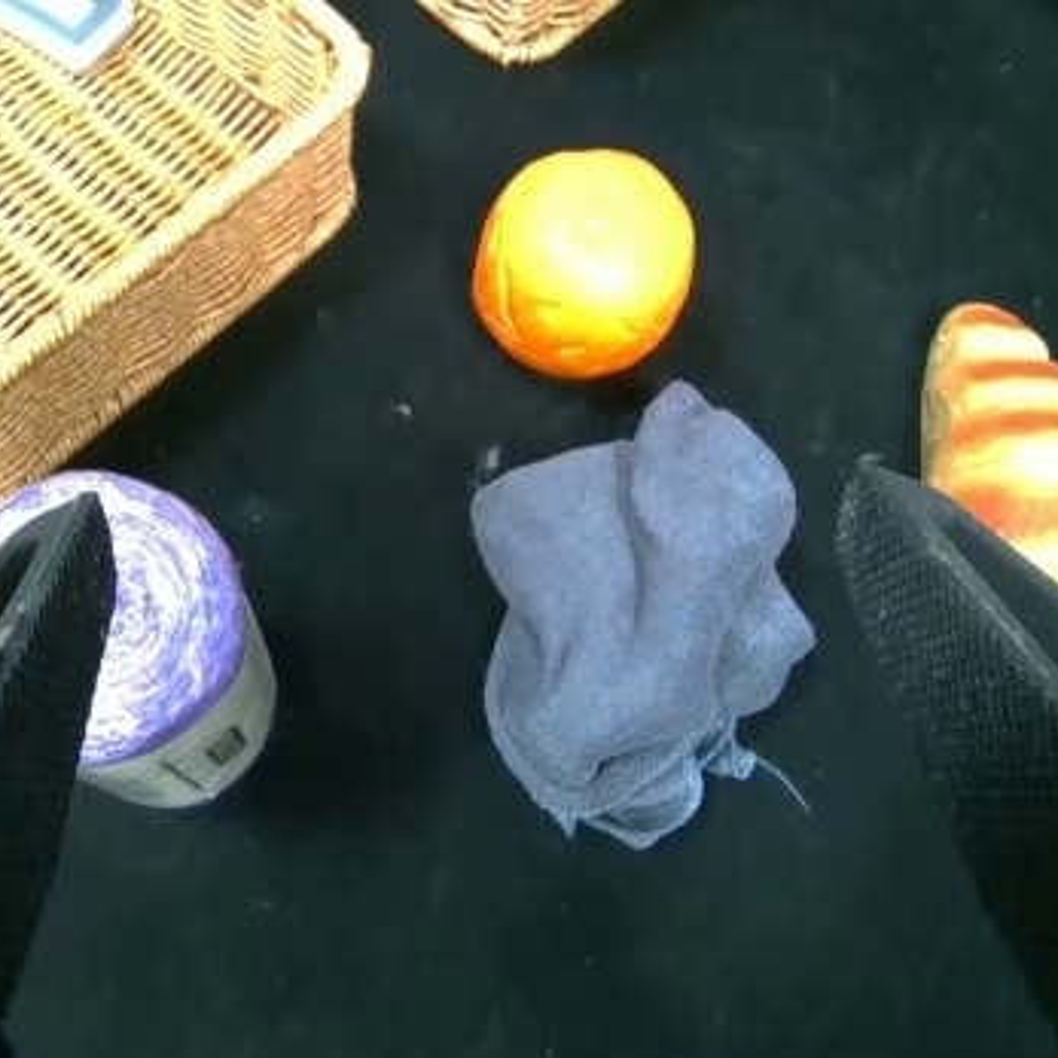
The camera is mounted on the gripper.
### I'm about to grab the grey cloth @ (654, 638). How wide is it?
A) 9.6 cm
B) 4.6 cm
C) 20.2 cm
A

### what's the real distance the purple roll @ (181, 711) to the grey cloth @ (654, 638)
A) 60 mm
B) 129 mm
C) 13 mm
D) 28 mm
B

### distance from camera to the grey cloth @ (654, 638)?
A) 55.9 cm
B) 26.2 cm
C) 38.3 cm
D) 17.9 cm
B

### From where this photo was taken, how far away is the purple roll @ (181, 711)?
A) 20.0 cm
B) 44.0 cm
A

